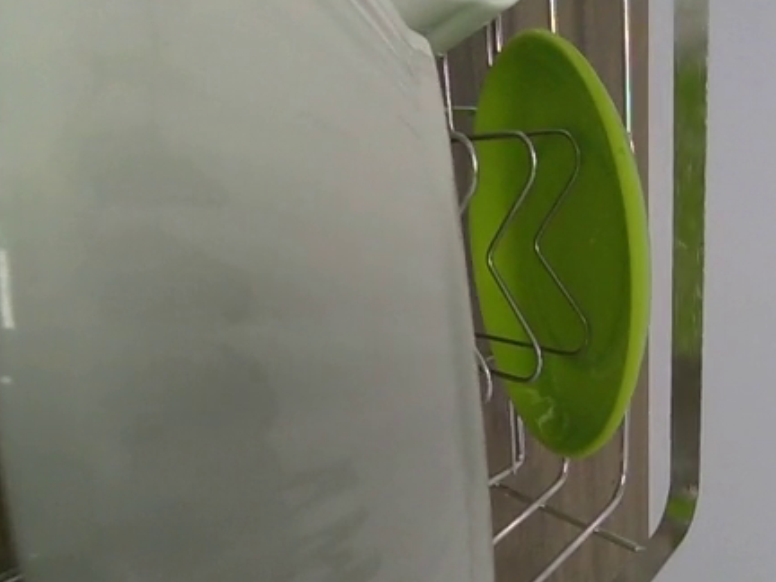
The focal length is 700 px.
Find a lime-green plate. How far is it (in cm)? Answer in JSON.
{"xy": [541, 85], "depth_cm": 23.4}
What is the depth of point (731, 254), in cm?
49.4
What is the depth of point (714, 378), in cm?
52.4
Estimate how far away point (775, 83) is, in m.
0.450
